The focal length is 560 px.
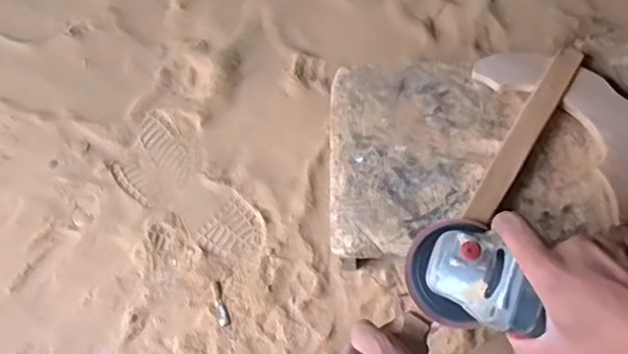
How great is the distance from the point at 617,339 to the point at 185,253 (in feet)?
1.677

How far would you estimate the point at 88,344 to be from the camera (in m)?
0.695

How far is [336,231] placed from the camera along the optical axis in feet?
1.858

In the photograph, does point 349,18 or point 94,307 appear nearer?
point 94,307

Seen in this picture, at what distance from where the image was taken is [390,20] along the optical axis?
803mm

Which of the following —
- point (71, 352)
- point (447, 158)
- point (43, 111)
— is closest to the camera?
point (447, 158)

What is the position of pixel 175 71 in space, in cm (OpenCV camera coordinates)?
(-19.5, -14.9, 79.0)

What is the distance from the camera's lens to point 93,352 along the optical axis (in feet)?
2.265

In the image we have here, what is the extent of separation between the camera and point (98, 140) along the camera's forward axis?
2.499 feet

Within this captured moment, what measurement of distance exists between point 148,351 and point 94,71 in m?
0.393

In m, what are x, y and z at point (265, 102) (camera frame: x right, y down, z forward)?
(-0.067, -0.104, 0.775)

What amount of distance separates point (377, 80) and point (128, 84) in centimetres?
38.0

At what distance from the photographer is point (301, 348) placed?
0.683m

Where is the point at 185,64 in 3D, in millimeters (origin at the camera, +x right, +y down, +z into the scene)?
(-182, -159, 792)

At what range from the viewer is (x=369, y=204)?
570 millimetres

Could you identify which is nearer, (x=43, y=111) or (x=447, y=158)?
(x=447, y=158)

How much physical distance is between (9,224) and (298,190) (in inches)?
14.97

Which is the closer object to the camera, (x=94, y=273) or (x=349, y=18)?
(x=94, y=273)

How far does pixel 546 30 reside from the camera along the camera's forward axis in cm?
78.1

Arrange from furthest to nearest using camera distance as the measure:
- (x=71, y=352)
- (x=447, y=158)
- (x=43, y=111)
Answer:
(x=43, y=111) → (x=71, y=352) → (x=447, y=158)

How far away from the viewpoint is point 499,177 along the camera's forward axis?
1.778 ft

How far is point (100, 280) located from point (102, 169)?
147 mm

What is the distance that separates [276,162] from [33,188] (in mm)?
322
